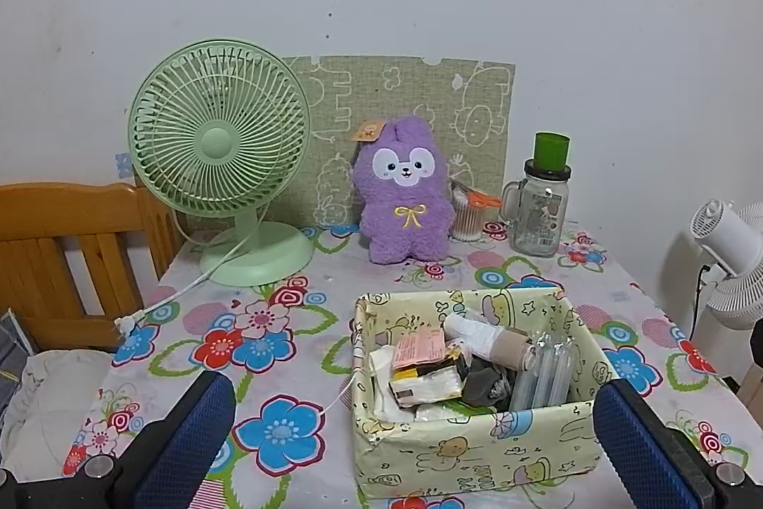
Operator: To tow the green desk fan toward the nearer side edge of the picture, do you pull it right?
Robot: no
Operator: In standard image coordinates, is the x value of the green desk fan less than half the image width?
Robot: yes
